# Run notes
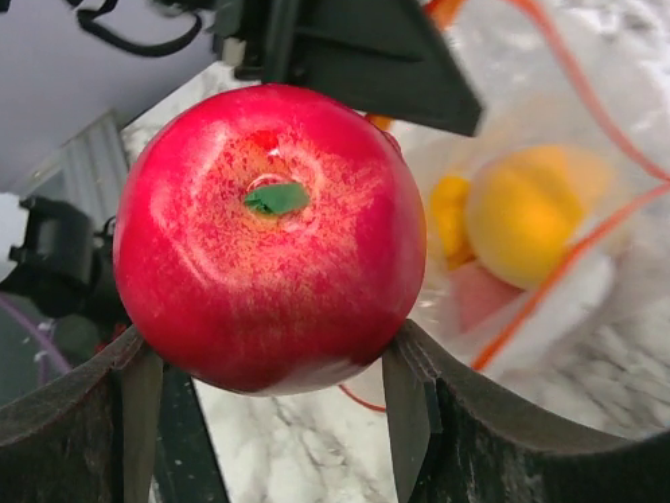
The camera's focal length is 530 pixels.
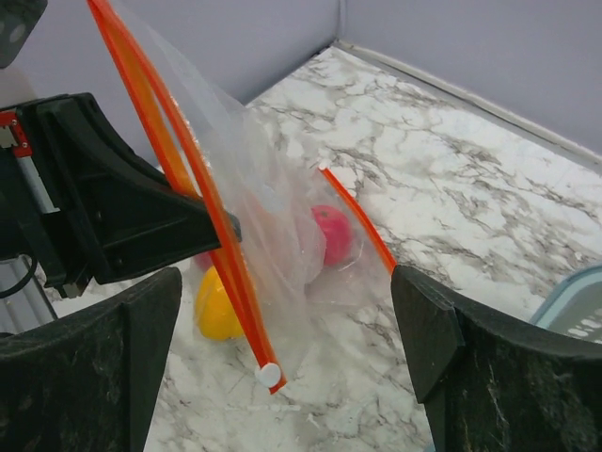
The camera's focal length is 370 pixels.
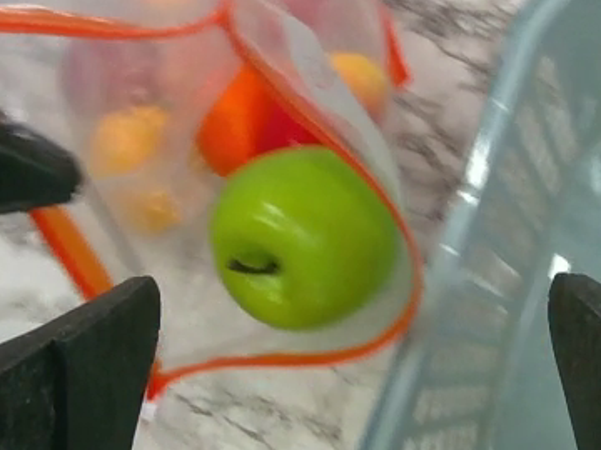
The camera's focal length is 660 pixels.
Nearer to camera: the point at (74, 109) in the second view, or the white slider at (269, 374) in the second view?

The point at (74, 109) in the second view

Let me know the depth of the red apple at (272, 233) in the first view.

10.3 cm

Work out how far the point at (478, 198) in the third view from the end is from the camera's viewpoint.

30.3 cm

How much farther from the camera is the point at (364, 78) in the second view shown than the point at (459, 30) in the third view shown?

26.7 cm

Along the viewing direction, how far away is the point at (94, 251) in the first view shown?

48.1 cm

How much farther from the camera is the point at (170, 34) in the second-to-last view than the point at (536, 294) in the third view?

18.6 cm

